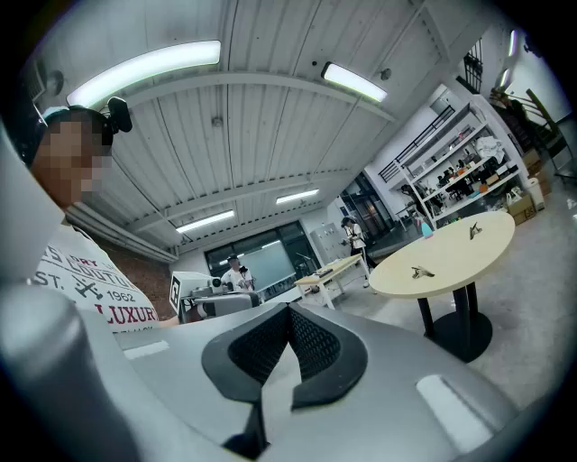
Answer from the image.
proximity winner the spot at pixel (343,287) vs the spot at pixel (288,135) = The spot at pixel (288,135)
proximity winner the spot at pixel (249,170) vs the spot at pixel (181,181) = The spot at pixel (181,181)
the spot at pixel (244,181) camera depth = 2.42 metres
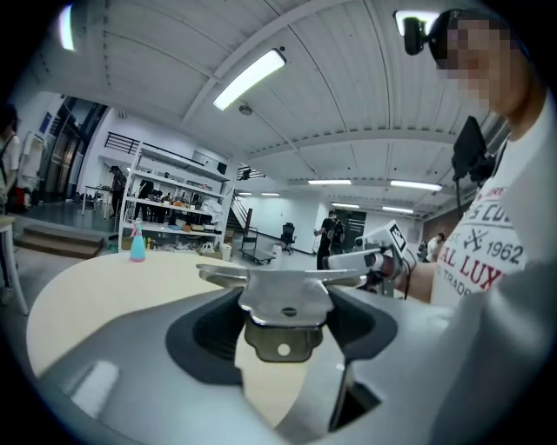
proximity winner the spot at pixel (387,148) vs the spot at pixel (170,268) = The spot at pixel (170,268)
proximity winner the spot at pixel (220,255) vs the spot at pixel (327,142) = The spot at pixel (327,142)
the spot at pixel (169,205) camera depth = 1.74 metres
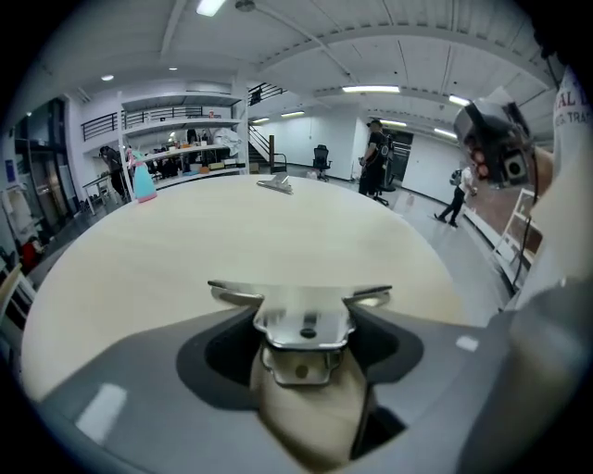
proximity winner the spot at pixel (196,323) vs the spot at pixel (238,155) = The spot at pixel (196,323)
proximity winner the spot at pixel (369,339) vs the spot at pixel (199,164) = The spot at pixel (369,339)
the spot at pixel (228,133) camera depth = 1.72 metres
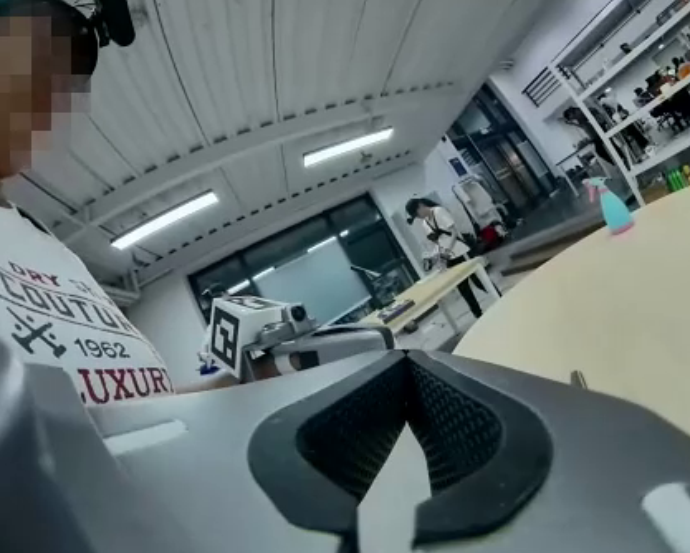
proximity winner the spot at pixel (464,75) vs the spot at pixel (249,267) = The spot at pixel (464,75)
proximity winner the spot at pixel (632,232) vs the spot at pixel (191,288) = The spot at pixel (632,232)
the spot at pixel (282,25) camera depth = 1.18 metres
